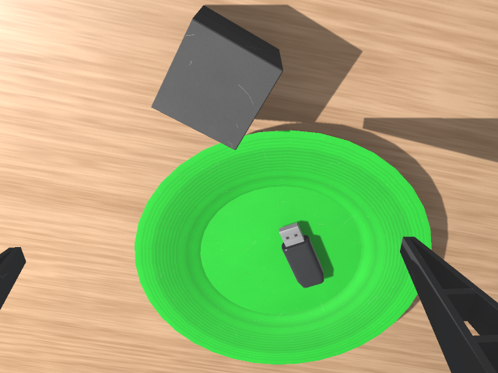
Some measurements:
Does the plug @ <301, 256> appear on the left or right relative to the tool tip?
Right.

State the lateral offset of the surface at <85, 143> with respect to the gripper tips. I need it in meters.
Left 0.079 meters.

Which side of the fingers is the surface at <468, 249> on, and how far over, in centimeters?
Right 15.2 centimeters.

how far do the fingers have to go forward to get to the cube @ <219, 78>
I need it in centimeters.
8.3 centimeters.

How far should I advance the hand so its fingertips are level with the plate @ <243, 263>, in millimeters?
117 millimeters.

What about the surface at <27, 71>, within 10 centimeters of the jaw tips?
No.

